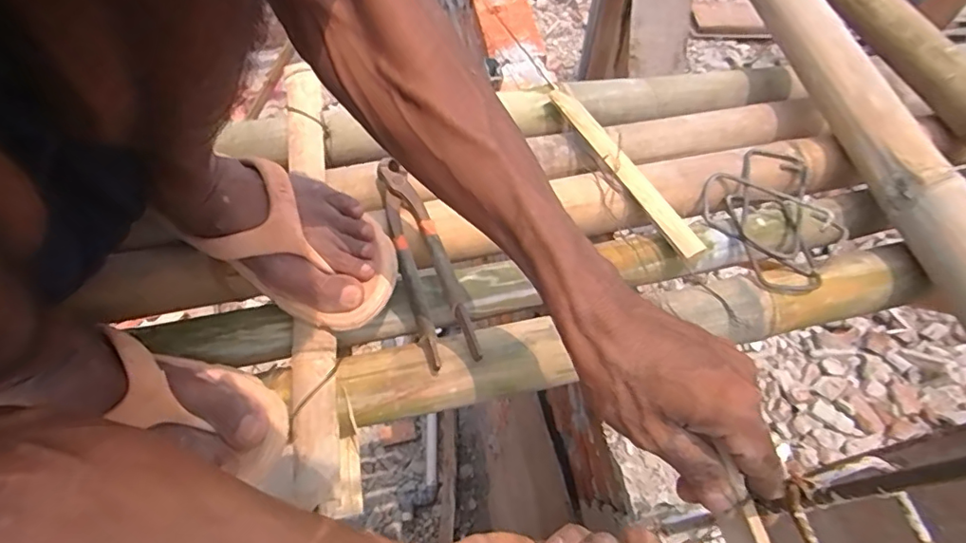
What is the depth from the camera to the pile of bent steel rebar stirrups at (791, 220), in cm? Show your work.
Edge pixels: (714, 174), (813, 291)
Real span across the line of sight ≈ 15.1 cm
Span in the image = √((813 - 714)² + (291 - 174)²) = 153 px
Focal length ≈ 530 px
Depth = focal length × real span / span in the image = 530 × 15.1 / 153 = 52.3 cm
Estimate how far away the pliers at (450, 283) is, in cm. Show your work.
Edge pixels: (380, 162), (439, 368)
Real span across the line of sight ≈ 19.8 cm
Span in the image = √((439 - 380)² + (368 - 162)²) = 214 px
Depth = focal length × real span / span in the image = 530 × 19.8 / 214 = 49.0 cm
